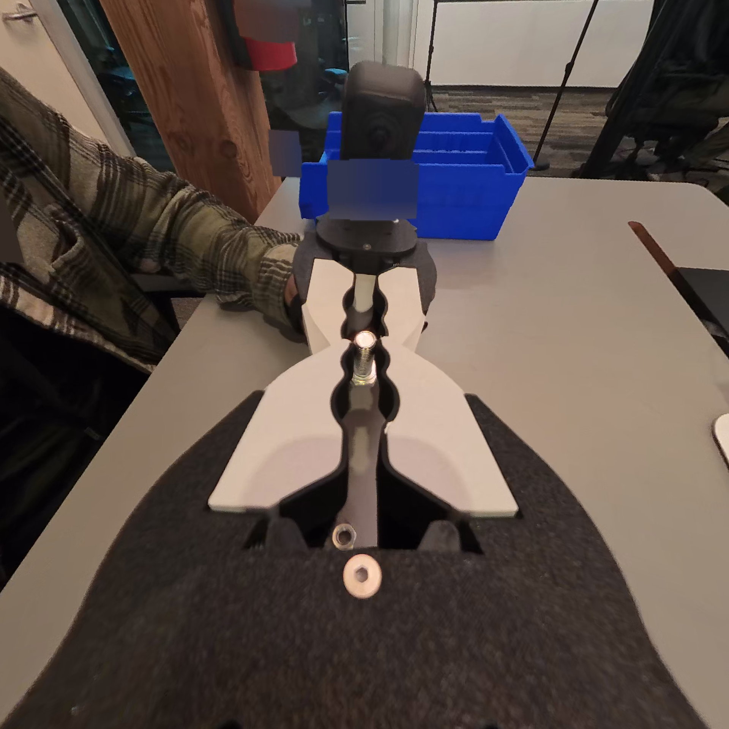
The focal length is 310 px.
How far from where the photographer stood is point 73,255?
294 millimetres

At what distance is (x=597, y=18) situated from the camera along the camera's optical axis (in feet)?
10.816

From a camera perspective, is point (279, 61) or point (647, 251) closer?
point (647, 251)

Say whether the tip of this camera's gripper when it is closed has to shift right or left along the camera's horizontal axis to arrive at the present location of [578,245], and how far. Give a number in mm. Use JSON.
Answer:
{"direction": "right", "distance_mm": 309}

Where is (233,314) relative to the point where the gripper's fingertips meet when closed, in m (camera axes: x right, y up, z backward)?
(-0.155, 0.051, -0.220)

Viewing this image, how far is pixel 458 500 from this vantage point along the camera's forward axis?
65mm

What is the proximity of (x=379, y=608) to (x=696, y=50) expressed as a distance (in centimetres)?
255.1

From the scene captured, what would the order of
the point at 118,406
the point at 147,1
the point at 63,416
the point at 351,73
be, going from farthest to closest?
the point at 147,1 → the point at 118,406 → the point at 63,416 → the point at 351,73

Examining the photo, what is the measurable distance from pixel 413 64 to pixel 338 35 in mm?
1790

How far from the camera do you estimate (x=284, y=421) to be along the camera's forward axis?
0.084 m

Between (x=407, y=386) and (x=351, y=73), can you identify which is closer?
(x=407, y=386)

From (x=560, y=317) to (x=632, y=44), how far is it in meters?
5.385

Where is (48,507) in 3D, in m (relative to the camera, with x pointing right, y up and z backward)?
(-0.302, -0.136, -0.292)

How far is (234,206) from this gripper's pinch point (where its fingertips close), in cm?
74.8

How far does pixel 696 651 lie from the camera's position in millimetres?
181

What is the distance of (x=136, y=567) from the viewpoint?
0.053m

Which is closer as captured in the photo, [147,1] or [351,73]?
[351,73]

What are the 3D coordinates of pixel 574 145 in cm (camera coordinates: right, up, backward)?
(187.2, 194.7, -272.5)

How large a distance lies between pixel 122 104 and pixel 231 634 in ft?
13.569

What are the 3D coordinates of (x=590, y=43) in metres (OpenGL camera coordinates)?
(2.542, 3.610, -3.439)

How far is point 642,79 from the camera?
2.735 ft

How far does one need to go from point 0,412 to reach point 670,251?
2.560 feet

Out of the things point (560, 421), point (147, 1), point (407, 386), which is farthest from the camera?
point (147, 1)

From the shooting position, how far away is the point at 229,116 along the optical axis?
591 millimetres

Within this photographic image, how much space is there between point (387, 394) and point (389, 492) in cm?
3.5

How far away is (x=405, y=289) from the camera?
0.193 m

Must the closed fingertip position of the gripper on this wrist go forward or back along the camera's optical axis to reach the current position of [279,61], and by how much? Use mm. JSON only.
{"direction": "forward", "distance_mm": 411}
